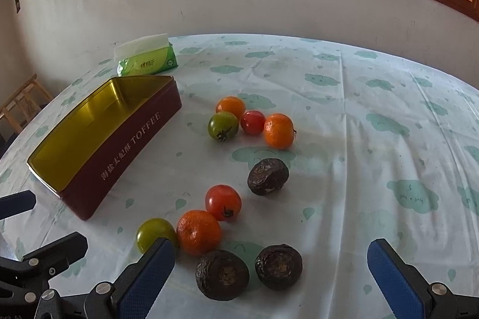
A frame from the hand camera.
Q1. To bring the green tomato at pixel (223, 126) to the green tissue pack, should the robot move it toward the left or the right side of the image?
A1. Left.

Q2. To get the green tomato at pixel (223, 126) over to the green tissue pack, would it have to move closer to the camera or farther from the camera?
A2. Farther.

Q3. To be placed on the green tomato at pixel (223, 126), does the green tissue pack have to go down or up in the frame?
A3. Down.

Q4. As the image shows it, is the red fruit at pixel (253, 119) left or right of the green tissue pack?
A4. Right.

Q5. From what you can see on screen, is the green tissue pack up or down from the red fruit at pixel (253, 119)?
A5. Up.

